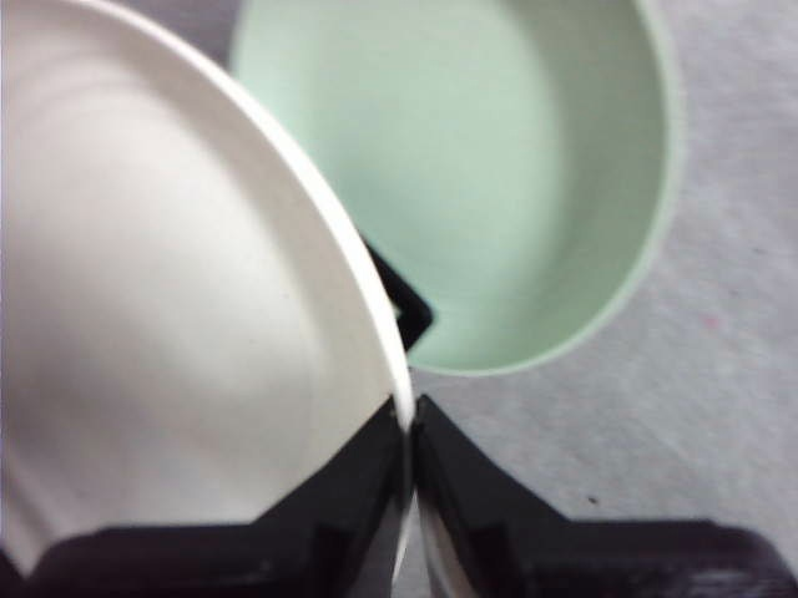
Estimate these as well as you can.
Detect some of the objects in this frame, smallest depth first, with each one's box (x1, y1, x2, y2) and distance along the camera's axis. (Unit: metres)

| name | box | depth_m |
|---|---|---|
| light green bowl | [233, 0, 680, 374] | 0.232 |
| black plastic part | [367, 243, 433, 351] | 0.241 |

